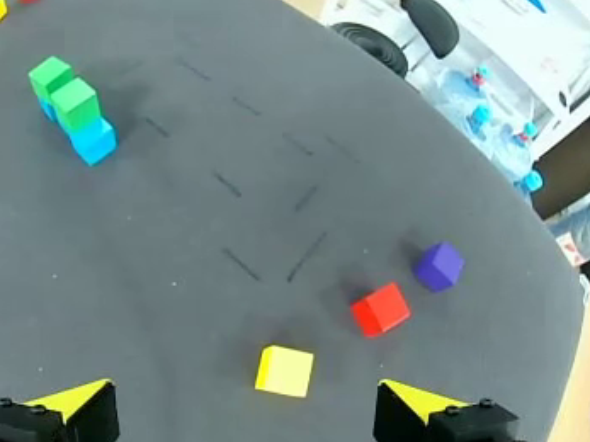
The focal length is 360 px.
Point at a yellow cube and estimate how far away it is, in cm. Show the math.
Position in the image: (284, 373)
Endpoints: (279, 394), (289, 349)
Size in pixels = √((289 − 279)² + (394 − 349)²) = 46 px
True size ≈ 3.1 cm
Depth = focal length × true size / size in pixels = 360 × 3.1 / 46 = 24.3 cm
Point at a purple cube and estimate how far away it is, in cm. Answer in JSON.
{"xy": [439, 271], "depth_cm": 28.3}
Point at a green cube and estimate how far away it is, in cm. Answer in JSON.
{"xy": [75, 102], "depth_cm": 23.5}
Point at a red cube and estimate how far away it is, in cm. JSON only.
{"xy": [381, 310], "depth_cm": 25.9}
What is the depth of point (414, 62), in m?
1.092
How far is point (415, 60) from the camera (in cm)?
109.2
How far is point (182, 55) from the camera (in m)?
0.348
